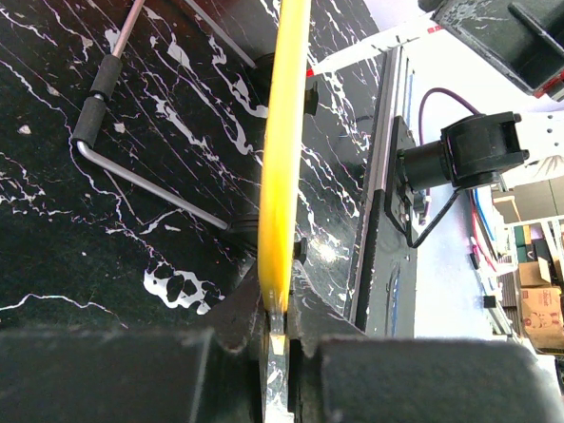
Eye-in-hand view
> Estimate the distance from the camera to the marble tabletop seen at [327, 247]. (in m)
Approximately 0.359m
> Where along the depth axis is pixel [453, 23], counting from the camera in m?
Approximately 0.182m
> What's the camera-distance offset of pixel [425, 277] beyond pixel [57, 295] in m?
Approximately 0.383m
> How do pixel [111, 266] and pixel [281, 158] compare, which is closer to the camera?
Pixel [281, 158]
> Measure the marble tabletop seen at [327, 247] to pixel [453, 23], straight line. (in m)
Approximately 0.221m
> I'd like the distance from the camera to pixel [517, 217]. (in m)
Approximately 3.468m
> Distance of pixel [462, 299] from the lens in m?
Approximately 0.686m
